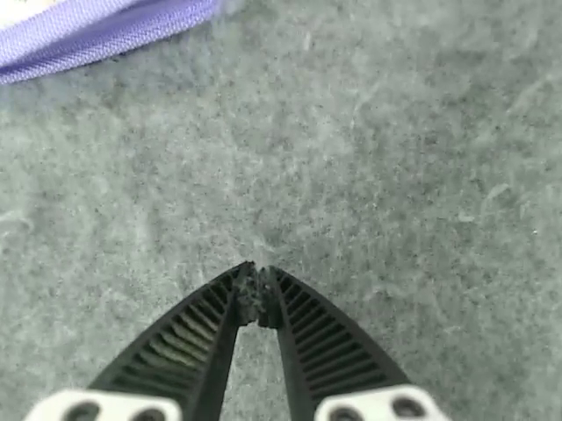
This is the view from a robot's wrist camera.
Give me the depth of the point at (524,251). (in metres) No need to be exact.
0.13 m
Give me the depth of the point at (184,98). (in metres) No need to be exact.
0.15 m
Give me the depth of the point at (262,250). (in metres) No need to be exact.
0.14 m
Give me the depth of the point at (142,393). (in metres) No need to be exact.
0.08 m
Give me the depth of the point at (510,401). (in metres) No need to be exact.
0.13 m
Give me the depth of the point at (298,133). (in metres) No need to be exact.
0.14 m
